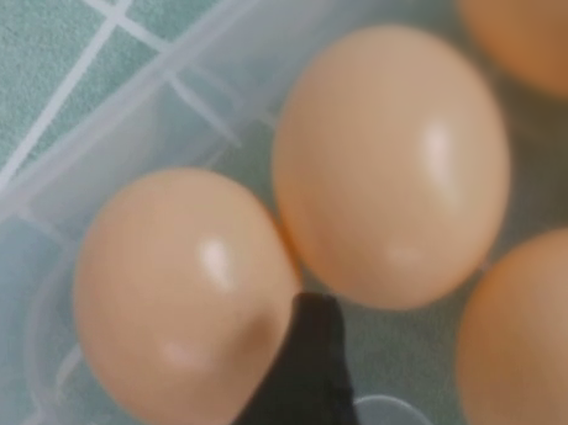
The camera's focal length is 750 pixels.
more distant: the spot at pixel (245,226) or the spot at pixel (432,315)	The spot at pixel (432,315)
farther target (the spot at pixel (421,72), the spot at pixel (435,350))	The spot at pixel (435,350)
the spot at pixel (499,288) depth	5.4 inches
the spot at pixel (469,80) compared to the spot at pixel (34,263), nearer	The spot at pixel (469,80)
